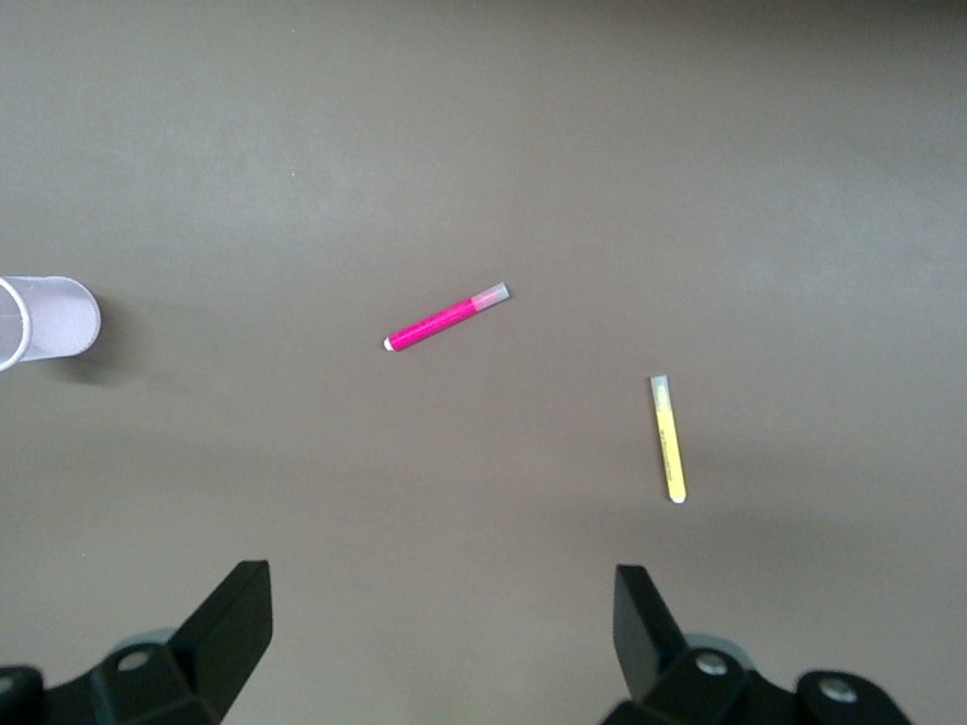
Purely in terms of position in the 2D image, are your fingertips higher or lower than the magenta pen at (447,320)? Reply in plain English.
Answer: The fingertips are lower in the 2D image.
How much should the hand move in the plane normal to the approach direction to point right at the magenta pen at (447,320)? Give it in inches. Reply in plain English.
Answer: The alignment correction needed for the magenta pen at (447,320) in the gripper frame is 1.0 in to the left and 2.1 in up.
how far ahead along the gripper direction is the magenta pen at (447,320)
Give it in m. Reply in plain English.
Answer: Ignoring sideways offset, the magenta pen at (447,320) is ahead of the fingertips along the approach axis by 0.427 m.
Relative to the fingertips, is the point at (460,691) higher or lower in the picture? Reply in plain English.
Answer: In the picture, the point at (460,691) appears lower than the fingertips.
